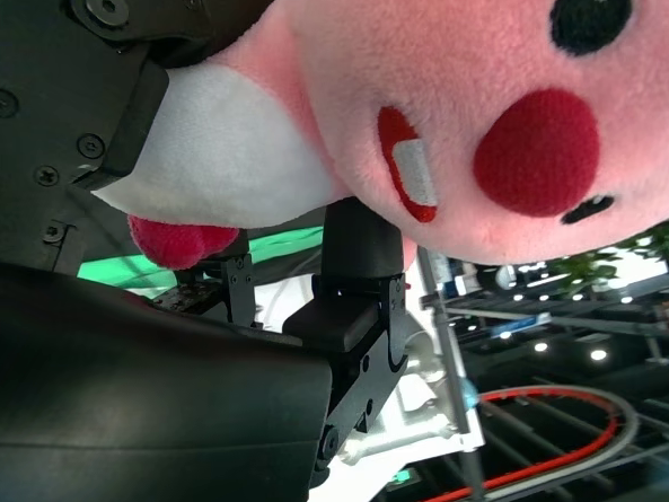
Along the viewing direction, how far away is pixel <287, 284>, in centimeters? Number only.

117.5

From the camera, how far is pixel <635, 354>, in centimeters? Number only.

530.9

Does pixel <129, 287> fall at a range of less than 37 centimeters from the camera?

no

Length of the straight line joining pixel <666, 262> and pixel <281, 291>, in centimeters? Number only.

366.6

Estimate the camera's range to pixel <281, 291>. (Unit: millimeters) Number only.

1171

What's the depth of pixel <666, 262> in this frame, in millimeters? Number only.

3518

